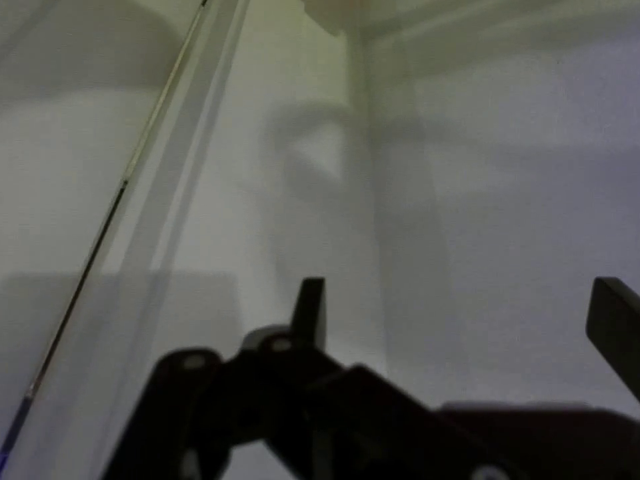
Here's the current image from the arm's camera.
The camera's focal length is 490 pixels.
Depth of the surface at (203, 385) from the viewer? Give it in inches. 4.0 inches
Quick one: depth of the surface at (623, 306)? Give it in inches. 5.2 inches
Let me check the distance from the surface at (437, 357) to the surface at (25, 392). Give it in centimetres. 30.8 centimetres
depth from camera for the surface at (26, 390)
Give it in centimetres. 33.1 centimetres
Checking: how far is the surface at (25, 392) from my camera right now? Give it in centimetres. 33.0 centimetres
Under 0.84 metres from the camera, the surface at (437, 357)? yes
